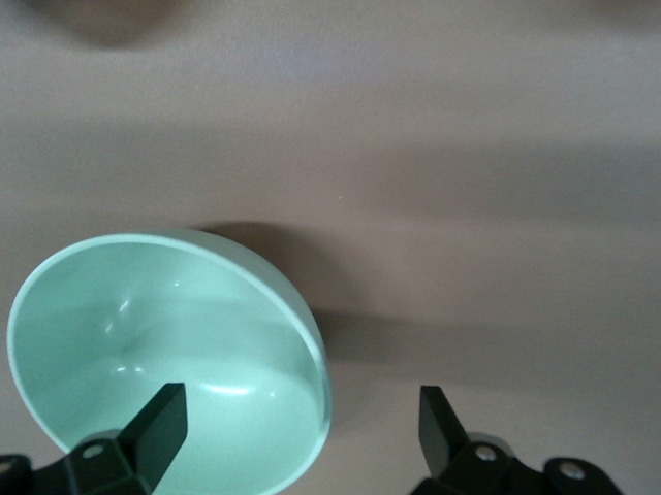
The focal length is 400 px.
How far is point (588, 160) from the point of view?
0.161m

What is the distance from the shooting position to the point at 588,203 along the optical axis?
166 millimetres

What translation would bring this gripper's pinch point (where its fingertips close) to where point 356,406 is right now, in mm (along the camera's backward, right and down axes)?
(-58, 24, 28)

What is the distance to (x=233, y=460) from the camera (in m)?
0.196

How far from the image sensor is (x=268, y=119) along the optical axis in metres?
0.171

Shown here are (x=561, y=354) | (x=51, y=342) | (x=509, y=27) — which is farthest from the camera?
(x=561, y=354)

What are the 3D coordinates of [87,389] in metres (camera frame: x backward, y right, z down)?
(-0.188, -0.117, 0.067)

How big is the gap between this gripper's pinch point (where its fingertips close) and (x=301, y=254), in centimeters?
6.4

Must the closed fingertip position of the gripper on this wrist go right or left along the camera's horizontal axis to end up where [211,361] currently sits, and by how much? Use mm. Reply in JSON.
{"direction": "left", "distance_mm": 55}

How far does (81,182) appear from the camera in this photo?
0.194 metres

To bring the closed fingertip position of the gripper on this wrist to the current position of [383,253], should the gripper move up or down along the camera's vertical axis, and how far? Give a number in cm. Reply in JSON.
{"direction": "up", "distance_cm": 5.8}

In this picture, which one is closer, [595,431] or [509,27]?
[509,27]

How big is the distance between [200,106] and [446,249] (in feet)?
0.413

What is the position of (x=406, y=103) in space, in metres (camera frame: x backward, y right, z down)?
(-0.162, 0.030, -0.059)

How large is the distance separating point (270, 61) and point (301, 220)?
0.068m

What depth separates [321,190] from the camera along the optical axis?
17.9 centimetres

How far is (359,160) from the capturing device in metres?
0.172

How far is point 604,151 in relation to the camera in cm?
15.8

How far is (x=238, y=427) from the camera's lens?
0.205m

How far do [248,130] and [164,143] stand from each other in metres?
0.041

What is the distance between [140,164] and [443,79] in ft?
0.458

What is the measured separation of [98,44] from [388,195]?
0.460 feet

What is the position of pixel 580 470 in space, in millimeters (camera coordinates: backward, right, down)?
(-94, 59, 53)

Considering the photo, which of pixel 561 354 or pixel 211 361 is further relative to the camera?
pixel 211 361

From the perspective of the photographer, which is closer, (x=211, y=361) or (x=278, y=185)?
(x=278, y=185)

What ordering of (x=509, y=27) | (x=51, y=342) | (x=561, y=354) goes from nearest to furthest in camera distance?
1. (x=509, y=27)
2. (x=51, y=342)
3. (x=561, y=354)

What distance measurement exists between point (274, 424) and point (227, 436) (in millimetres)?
28
